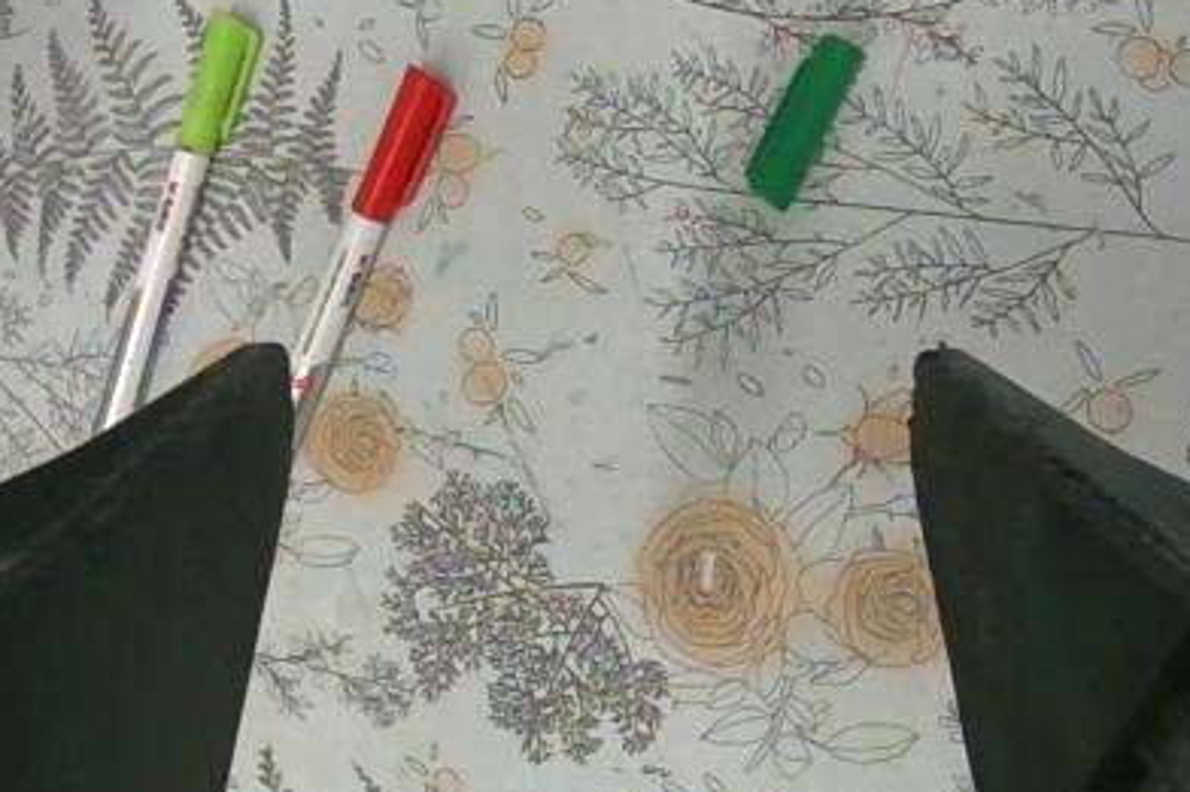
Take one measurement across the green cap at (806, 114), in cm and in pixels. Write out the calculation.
Real span ≈ 4.1 cm
Opposite edges: (764, 199), (843, 41)
Apparent span = √((843 - 764)² + (199 - 41)²) = 177 px
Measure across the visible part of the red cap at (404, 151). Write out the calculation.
Real span ≈ 4.0 cm
Opposite edges: (376, 219), (435, 79)
Apparent span = √((435 - 376)² + (219 - 79)²) = 152 px
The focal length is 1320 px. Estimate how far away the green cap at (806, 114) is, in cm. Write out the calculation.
Depth = focal length · real span / apparent span = 1320 · 4.1 / 177 = 30.6 cm
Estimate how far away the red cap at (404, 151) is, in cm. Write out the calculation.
Depth = focal length · real span / apparent span = 1320 · 4.0 / 152 = 34.7 cm
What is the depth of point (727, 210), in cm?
32.2
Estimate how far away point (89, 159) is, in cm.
40.3
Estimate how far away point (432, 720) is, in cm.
33.9
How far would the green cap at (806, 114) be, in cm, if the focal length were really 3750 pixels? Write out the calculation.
Depth = focal length · real span / apparent span = 3750 · 4.1 / 177 = 86.9 cm
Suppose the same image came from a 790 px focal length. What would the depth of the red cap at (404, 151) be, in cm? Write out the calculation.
Depth = focal length · real span / apparent span = 790 · 4.0 / 152 = 20.8 cm
